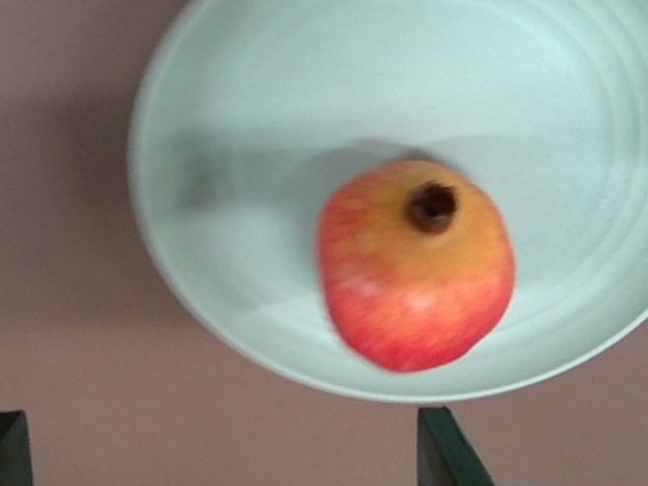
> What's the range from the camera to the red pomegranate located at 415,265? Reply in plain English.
I'd estimate 9.2 in.
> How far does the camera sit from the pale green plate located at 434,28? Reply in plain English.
Around 9.4 in.
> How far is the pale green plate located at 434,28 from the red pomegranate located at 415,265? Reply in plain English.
Around 3.4 in, point to point.
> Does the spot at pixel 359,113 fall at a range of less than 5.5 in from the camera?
no
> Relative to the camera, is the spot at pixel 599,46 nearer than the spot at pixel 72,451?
yes
